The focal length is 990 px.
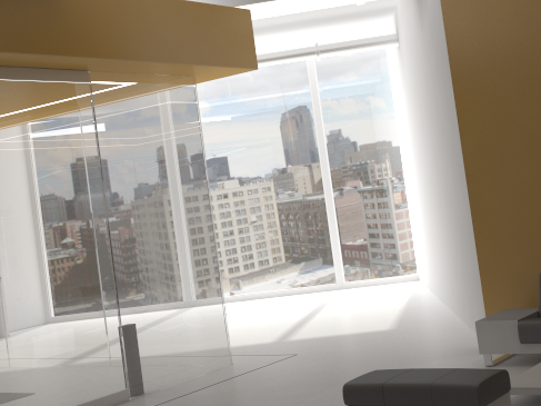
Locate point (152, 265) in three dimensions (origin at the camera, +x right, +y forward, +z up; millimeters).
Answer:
(-1222, 10180, -645)

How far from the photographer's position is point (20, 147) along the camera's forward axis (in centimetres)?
884

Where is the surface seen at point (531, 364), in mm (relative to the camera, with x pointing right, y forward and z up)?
(2337, 9192, -1445)

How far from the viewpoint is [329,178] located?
18.5 meters

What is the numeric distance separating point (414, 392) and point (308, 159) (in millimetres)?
11953

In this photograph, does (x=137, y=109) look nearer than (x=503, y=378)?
No

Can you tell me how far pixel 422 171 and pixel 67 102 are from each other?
6.93 meters

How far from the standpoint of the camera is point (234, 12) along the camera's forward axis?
1107 cm

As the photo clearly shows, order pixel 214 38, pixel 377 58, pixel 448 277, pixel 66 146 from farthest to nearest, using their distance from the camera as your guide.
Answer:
pixel 377 58 > pixel 448 277 > pixel 214 38 > pixel 66 146

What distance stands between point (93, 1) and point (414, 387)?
4.71 metres

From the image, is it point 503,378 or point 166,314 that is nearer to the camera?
point 503,378

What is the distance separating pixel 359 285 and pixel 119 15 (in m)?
10.1

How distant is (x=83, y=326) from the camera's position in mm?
9269

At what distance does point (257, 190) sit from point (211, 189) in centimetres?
86

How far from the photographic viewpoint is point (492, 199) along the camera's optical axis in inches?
402

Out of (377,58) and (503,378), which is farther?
(377,58)

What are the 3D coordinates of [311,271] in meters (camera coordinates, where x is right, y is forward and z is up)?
(0.75, 18.53, -1.28)

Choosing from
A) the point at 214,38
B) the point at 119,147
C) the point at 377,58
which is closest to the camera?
the point at 119,147

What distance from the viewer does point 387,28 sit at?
56.8ft

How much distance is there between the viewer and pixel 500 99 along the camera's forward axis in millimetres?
10097

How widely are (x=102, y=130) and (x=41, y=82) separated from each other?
0.89 metres

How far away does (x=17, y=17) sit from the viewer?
8290 millimetres

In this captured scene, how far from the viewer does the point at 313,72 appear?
18.5m
